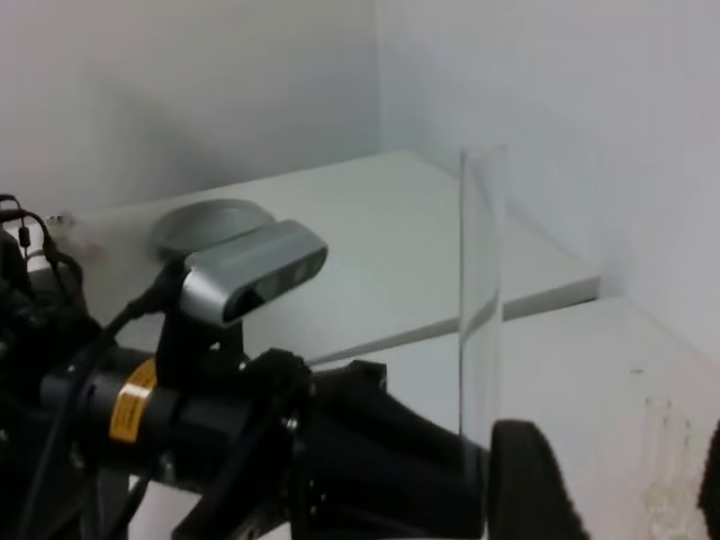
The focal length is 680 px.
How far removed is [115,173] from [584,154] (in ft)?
2.539

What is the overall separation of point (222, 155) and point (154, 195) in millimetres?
138

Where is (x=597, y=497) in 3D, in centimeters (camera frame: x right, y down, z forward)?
(20.8, 17.2, 57.2)

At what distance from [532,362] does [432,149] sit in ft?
1.691

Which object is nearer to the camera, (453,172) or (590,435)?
(590,435)

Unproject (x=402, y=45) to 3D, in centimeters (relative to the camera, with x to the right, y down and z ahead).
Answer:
(8.9, -39.8, 112.0)

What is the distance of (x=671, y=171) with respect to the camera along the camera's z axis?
678 mm

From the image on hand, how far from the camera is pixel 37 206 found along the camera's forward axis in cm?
116.1

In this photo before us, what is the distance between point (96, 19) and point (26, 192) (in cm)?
30.7

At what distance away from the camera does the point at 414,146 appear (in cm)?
118.5

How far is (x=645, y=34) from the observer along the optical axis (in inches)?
25.92

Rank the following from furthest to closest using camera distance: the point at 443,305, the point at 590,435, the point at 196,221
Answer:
1. the point at 196,221
2. the point at 443,305
3. the point at 590,435

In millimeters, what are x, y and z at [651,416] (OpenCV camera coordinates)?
(286, 119, 648)

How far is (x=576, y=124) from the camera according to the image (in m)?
0.788

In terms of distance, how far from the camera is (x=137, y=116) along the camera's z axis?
113.9 cm

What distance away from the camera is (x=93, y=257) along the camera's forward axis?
0.944 metres

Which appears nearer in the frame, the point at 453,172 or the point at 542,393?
the point at 542,393

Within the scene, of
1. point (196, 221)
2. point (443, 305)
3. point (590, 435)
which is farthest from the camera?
point (196, 221)

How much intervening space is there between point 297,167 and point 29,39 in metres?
0.482

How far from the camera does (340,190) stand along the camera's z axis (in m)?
1.074

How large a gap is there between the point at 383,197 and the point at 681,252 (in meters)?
0.462

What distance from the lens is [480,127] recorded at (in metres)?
0.979

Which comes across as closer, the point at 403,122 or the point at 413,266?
the point at 413,266
